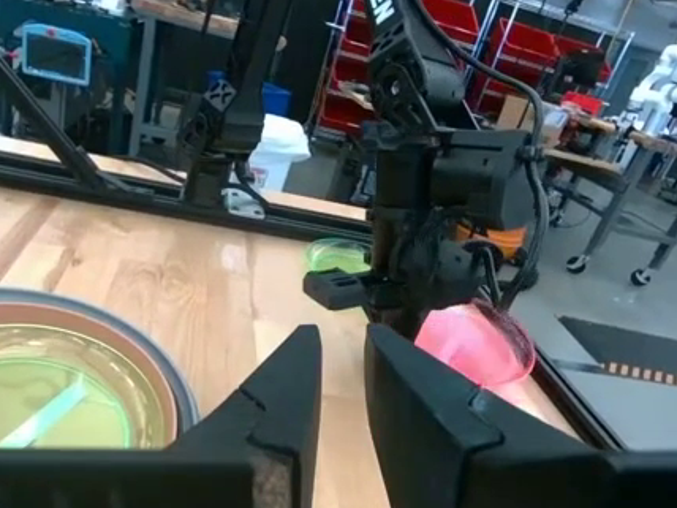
Pixel column 95, row 185 from pixel column 499, row 451, distance? Use inches. Tell me briefly.
The distance is about 25.4 inches.
Pixel column 450, row 287 from pixel column 62, row 18, distance? Use inches. Tell me briefly.
The distance is about 96.1 inches.
Pixel column 669, row 285 from pixel column 238, row 102, distance? Use inches. Tell me briefly.
The distance is about 178.0 inches.
Between pixel column 669, row 285 and pixel column 95, row 185, which is nearer the lens? Tell me briefly.
Pixel column 95, row 185 is in front.
Along the viewing direction, how far away is pixel column 450, row 287? Use inches. Tell me briefly.
Estimated at 16.8 inches.
Camera distance of pixel column 238, row 102? Use inches. Tell me briefly.
It's 23.0 inches away.
Pixel column 62, row 18 or pixel column 48, row 257: which one is nearer the camera? Tell me briefly.
Pixel column 48, row 257.
